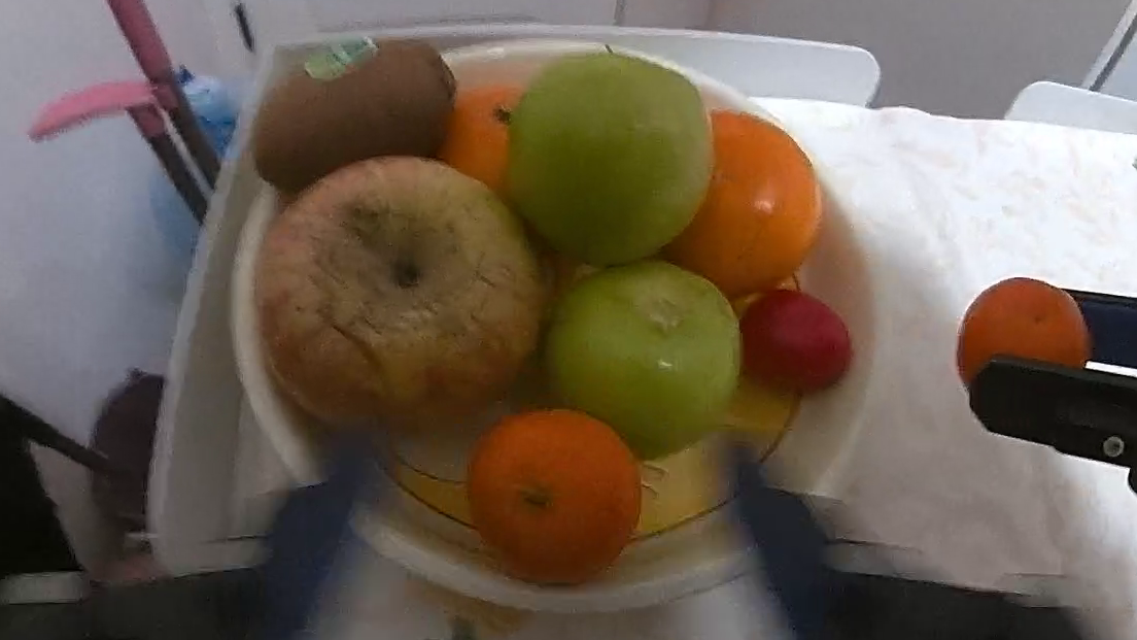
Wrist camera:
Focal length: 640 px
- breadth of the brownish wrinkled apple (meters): 0.067
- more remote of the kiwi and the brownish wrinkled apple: kiwi
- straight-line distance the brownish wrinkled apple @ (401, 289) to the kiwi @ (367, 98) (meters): 0.058
